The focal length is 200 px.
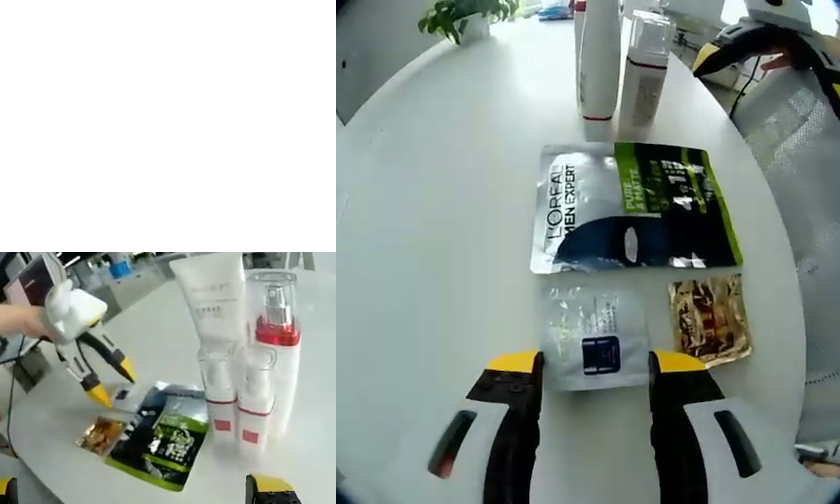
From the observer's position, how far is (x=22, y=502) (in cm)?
20.1

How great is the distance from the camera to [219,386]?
0.494 feet

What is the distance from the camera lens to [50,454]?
27.2 cm

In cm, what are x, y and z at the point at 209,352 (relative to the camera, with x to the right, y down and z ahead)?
(3.2, -1.9, 14.9)

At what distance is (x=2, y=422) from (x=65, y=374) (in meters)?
0.250

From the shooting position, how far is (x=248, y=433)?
15.4 cm

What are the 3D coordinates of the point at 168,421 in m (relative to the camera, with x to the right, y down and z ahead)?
(0.002, 0.057, 0.261)

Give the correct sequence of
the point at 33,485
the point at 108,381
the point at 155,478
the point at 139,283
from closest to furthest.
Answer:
the point at 155,478 < the point at 33,485 < the point at 108,381 < the point at 139,283

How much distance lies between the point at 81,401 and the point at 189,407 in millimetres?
226

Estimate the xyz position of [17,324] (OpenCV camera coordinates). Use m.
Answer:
(-0.241, -0.095, 0.249)

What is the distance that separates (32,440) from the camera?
1.036ft

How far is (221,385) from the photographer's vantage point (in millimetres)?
149

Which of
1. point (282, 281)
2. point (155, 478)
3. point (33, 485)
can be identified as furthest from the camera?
point (33, 485)

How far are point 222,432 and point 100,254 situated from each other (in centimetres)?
490.3

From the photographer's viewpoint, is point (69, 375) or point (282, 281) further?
point (69, 375)

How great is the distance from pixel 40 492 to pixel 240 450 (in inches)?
11.11

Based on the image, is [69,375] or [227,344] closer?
[227,344]

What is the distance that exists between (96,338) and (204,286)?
0.217 metres

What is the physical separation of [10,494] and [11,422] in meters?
0.486

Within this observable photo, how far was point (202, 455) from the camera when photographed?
210 mm

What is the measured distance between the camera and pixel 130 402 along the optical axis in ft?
1.063

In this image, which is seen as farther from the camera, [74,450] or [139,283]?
[139,283]

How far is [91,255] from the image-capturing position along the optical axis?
375.6 cm
